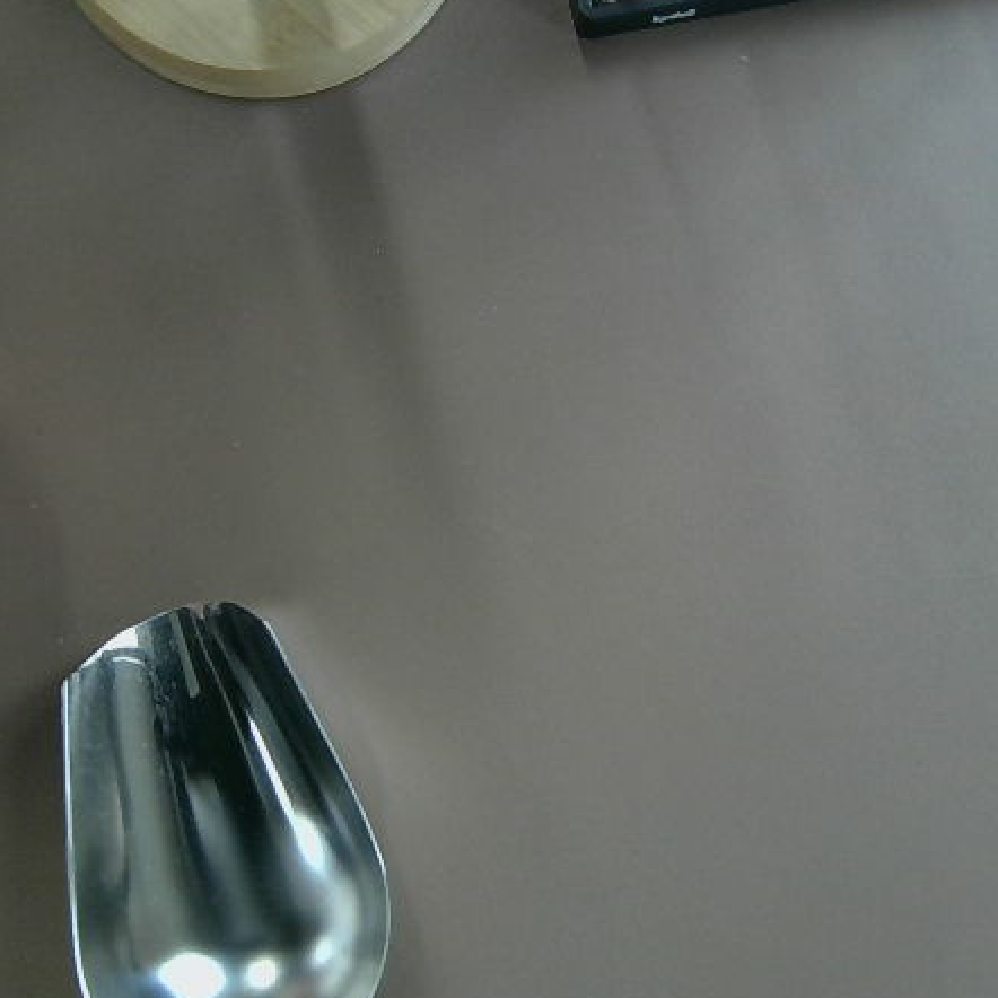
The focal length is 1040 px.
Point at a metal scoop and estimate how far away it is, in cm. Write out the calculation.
Location: (224, 861)
Edge pixels: (68, 816), (357, 805)
Span in the image = √((357 - 68)² + (816 - 805)²) = 289 px
Physical span ≈ 9.1 cm
Distance = focal length × physical span / span in the image = 1040 × 9.1 / 289 = 32.7 cm
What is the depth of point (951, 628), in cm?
37.0
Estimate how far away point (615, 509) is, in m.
0.367
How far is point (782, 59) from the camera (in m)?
0.377
